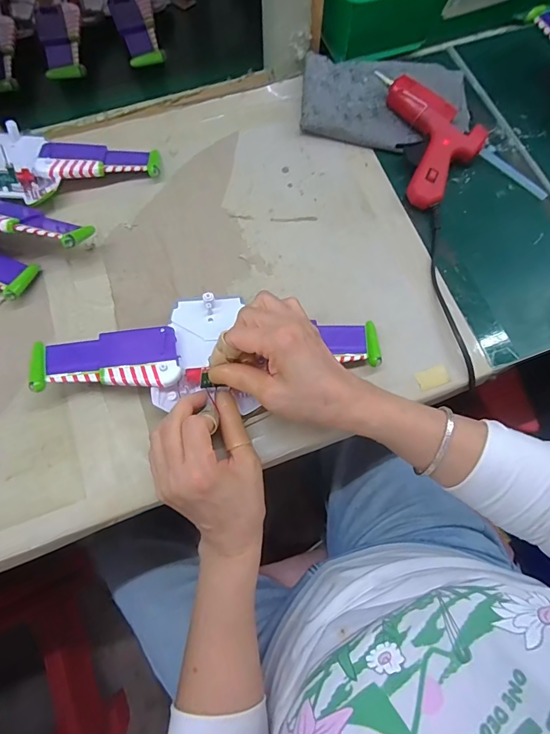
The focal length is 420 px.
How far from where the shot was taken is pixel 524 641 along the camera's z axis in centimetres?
19.3

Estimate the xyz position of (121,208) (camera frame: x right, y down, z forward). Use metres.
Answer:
(-0.164, -0.169, 0.446)

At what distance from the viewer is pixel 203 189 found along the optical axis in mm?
451

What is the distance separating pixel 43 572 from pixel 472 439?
79.7cm

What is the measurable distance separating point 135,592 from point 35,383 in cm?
31.7

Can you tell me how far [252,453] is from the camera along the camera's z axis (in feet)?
1.107

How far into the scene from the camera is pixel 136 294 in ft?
1.342

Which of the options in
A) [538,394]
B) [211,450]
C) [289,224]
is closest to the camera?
[211,450]

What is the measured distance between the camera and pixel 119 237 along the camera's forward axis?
432mm

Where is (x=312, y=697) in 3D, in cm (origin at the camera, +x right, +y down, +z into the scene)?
(1.9, 17.2, 21.8)

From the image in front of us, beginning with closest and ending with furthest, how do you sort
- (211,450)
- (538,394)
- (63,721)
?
(211,450) < (538,394) < (63,721)

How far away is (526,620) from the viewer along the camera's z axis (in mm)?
199

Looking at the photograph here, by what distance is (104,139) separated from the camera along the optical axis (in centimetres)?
46.5

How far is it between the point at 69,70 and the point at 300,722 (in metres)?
0.647

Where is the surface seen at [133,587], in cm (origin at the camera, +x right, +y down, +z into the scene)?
(-17.4, 27.1, 51.7)

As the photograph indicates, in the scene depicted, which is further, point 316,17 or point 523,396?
point 523,396

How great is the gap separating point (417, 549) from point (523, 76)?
1.883ft

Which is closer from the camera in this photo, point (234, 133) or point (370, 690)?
point (370, 690)

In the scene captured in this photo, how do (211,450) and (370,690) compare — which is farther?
(211,450)

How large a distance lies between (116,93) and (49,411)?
17.76 inches

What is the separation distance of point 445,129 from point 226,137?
0.781 feet

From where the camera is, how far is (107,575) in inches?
22.13

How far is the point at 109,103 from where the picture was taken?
55.7cm
